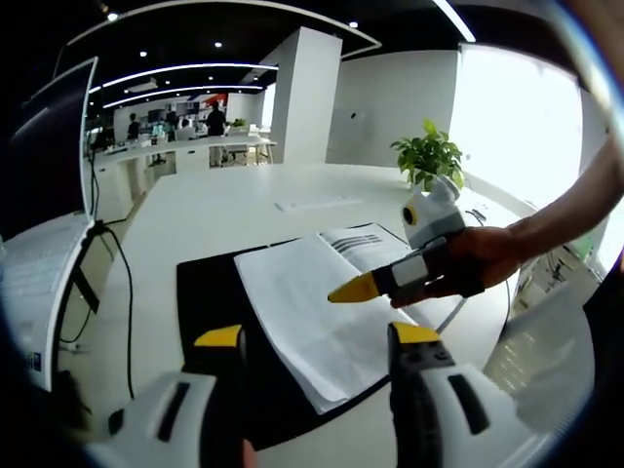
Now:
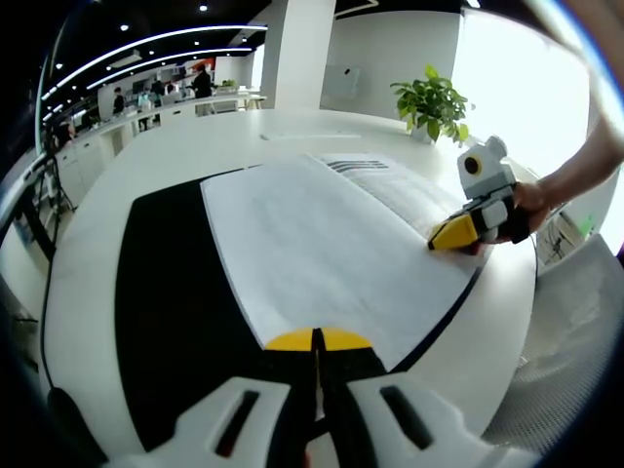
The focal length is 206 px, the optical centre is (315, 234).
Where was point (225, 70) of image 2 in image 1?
[237, 106]
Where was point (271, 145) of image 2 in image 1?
[286, 217]
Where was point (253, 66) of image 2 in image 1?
[263, 105]
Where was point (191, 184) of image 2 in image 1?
[227, 257]
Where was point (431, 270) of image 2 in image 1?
hidden
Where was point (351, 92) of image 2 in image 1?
[357, 136]
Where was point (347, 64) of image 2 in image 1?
[353, 108]
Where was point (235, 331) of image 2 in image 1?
[275, 369]
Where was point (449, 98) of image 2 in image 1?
[446, 152]
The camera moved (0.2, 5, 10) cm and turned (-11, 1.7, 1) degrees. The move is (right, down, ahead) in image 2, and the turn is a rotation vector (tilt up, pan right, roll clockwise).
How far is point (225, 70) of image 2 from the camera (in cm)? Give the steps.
Same point in image 1: (237, 106)
Lens distortion: too large to triangulate
Depth by eye ≈ 447.5 cm
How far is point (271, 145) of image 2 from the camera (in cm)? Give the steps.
Same point in image 1: (286, 217)
Lens distortion: too large to triangulate
Depth by eye ≈ 39.3 cm
